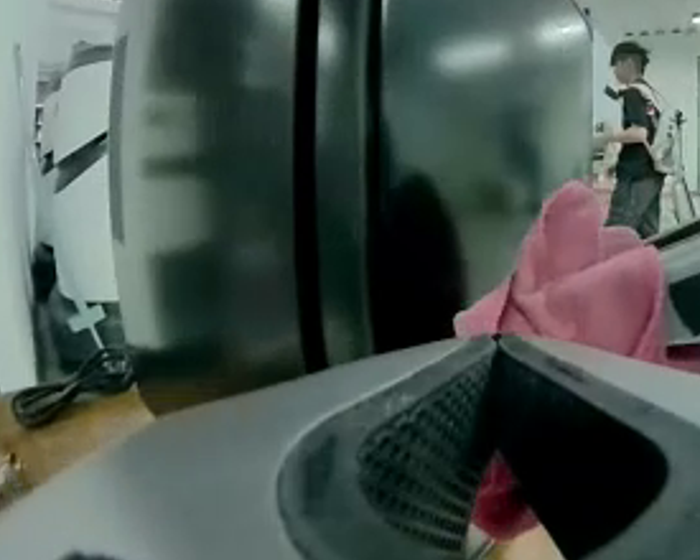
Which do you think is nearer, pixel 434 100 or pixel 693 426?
pixel 693 426

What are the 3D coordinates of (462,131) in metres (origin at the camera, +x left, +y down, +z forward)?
(-0.054, -0.073, 0.177)

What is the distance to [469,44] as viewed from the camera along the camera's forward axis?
0.166m

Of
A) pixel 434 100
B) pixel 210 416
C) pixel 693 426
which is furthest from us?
pixel 434 100

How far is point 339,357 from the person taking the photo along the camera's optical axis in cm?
17.8

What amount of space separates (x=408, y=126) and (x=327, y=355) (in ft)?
0.348

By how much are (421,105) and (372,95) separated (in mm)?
30

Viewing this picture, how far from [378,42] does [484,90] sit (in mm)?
86

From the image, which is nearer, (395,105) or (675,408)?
(675,408)

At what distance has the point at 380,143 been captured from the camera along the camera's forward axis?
0.141 meters

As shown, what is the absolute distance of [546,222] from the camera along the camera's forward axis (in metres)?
0.139

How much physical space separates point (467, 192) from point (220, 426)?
155 millimetres

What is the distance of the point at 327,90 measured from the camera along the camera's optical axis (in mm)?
141

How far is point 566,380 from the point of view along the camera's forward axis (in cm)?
8.2

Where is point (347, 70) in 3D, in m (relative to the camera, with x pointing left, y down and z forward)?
(0.005, -0.077, 0.134)

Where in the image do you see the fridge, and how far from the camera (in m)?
(352, 67), 0.131 m

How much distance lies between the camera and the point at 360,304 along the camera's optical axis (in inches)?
6.31

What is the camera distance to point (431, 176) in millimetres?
168

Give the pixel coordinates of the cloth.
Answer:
[581, 286]
